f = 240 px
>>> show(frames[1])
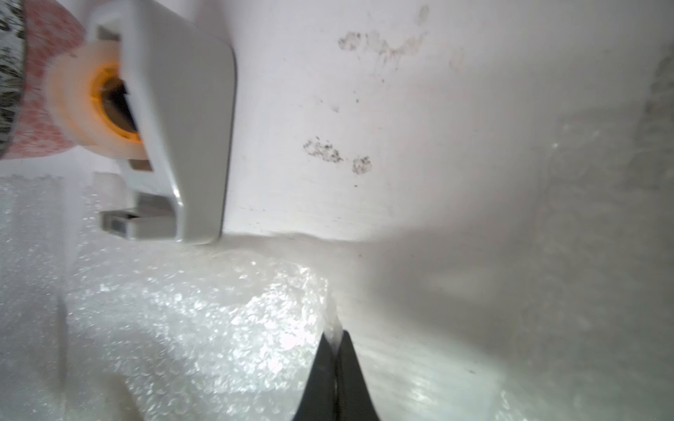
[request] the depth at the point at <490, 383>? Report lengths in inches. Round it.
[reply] 4
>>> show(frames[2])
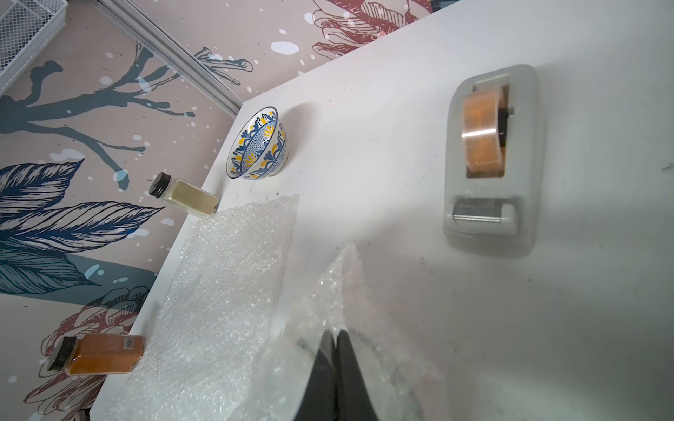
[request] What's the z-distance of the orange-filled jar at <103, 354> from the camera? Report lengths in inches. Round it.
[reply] 15
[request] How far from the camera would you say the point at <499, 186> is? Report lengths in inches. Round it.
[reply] 6
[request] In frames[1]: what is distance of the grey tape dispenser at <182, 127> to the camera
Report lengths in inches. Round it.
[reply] 5
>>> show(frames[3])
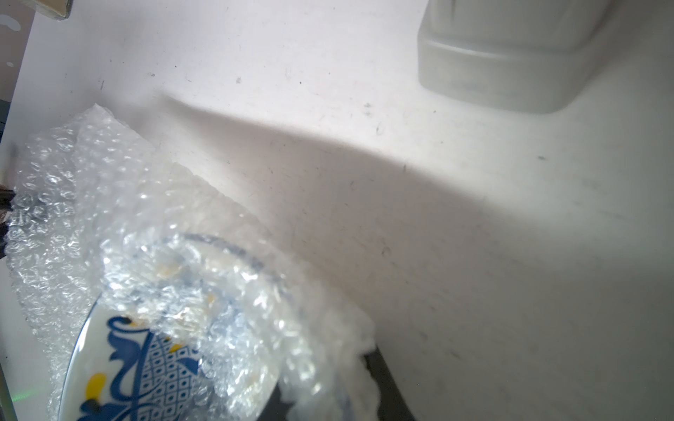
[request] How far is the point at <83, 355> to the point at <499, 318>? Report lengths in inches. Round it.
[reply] 6
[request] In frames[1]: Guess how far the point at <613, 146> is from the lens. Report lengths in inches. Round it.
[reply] 3
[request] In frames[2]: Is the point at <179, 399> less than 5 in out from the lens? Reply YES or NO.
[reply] NO
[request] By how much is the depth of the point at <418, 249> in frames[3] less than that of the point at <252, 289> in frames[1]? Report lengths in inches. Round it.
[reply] 2
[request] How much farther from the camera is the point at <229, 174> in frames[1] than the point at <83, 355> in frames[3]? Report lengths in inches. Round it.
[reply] 2
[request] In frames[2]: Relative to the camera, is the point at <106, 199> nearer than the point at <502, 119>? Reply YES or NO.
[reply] NO
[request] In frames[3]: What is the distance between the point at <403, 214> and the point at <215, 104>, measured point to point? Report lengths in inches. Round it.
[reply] 5
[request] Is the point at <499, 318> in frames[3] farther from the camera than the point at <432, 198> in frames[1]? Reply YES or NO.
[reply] NO
